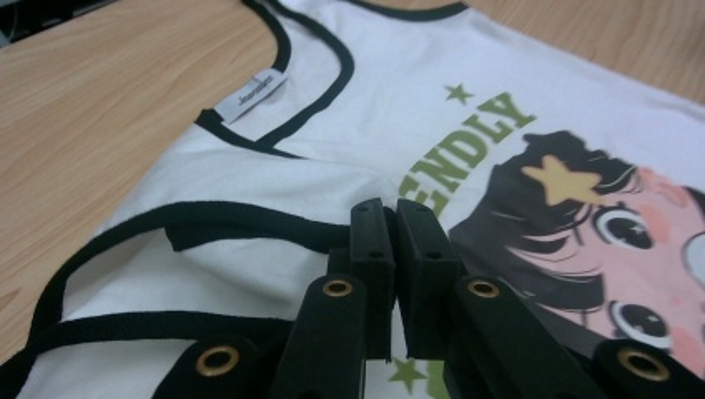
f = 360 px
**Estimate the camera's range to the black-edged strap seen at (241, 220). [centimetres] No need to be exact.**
About 14 centimetres.

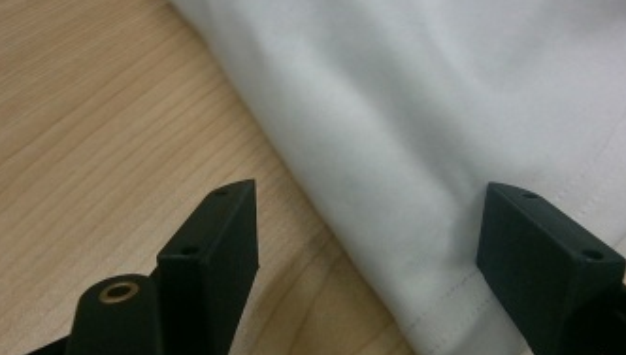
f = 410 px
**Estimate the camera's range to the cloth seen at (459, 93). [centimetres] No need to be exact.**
About 10 centimetres.

